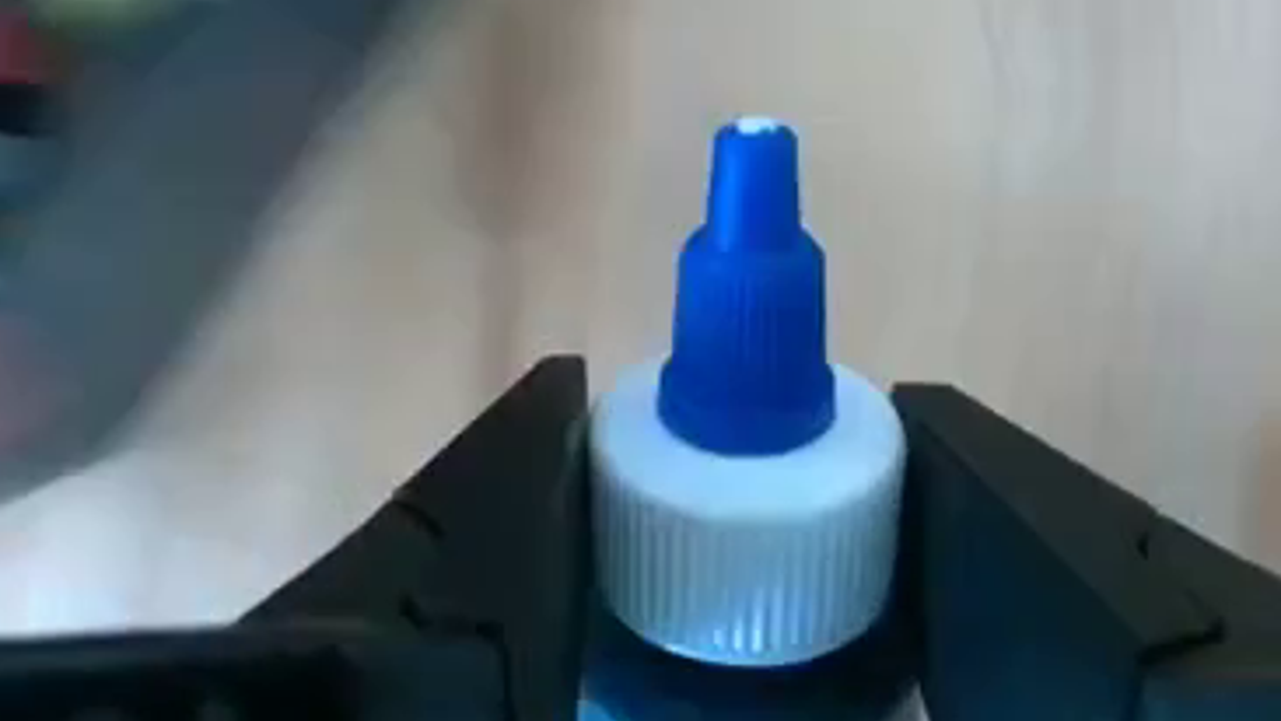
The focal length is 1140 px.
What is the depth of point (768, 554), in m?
0.08
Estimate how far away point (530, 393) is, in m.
0.10
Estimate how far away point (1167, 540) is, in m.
0.07
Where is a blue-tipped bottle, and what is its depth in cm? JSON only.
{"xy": [750, 687], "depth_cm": 8.7}
